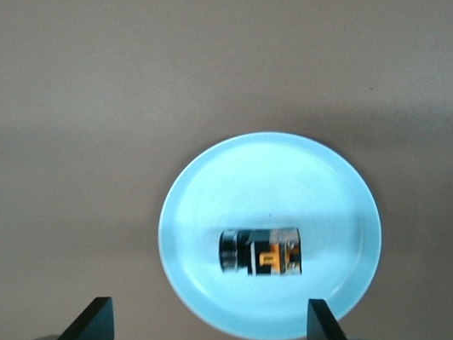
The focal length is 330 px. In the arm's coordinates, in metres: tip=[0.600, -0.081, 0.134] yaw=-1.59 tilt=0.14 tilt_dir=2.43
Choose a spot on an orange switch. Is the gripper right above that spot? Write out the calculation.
Orange switch: pixel (261, 250)
Spot straight below the gripper: (229, 242)
Gap right in the picture ≈ 0.026 m
Gap up in the picture ≈ -0.004 m
Picture right, in the arm's axes = (cos(yaw), sin(yaw)) = (cos(-1.59), sin(-1.59)) = (-0.019, -1.000)
Picture up, in the arm's axes = (-sin(yaw), cos(yaw)) = (1.000, -0.019)
Move = gap right × picture right + gap up × picture up = 0.026 × (-0.019, -1.000) + (-0.004) × (1.000, -0.019) = (-0.004, -0.026) m
Target = tip + move = (0.600, -0.081) + (-0.004, -0.026) = (0.596, -0.107) m
Length of the move = √((-0.004)² + (-0.026)²) = 0.026 m
Lined up (within 0.02 m)? 0.026 ≥ 0.02, so no
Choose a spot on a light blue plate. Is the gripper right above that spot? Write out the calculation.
Light blue plate: pixel (271, 175)
Spot straight below the gripper: (229, 242)
Gap right in the picture ≈ 0.034 m
Gap up in the picture ≈ 0.052 m
Picture right, in the arm's axes = (cos(yaw), sin(yaw)) = (cos(-1.59), sin(-1.59)) = (-0.019, -1.000)
Picture up, in the arm's axes = (-sin(yaw), cos(yaw)) = (1.000, -0.019)
Move = gap right × picture right + gap up × picture up = 0.034 × (-0.019, -1.000) + 0.052 × (1.000, -0.019) = (0.051, -0.035) m
Target = tip + move = (0.600, -0.081) + (0.051, -0.035) = (0.651, -0.116) m
Length of the move = √(0.051² + (-0.035)²) = 0.062 m
Lined up (within 0.02 m)? 0.062 ≥ 0.02, so no
